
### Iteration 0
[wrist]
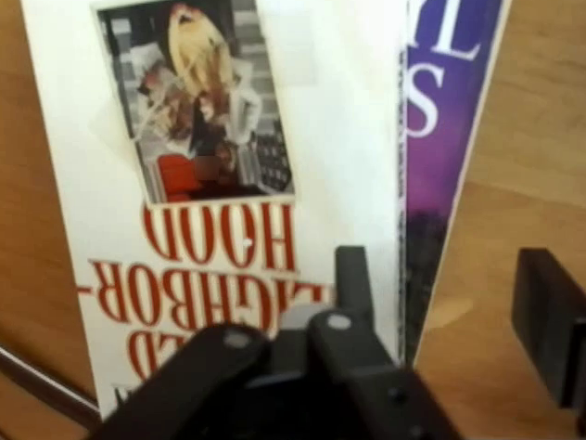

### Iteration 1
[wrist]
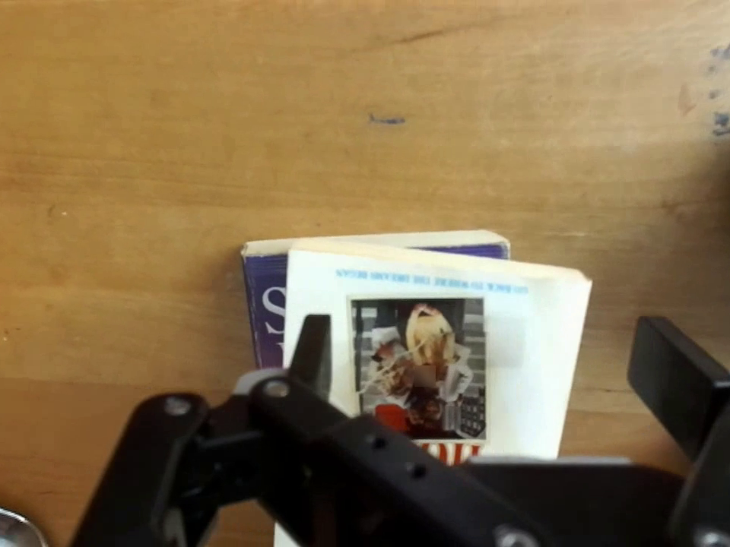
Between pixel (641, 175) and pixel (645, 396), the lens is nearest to pixel (645, 396).
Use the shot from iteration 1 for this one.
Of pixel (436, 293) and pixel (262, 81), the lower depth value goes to pixel (436, 293).
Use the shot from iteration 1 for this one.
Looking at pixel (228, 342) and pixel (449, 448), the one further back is pixel (228, 342).
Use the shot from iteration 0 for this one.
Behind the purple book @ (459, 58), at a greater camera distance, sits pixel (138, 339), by 56 mm.
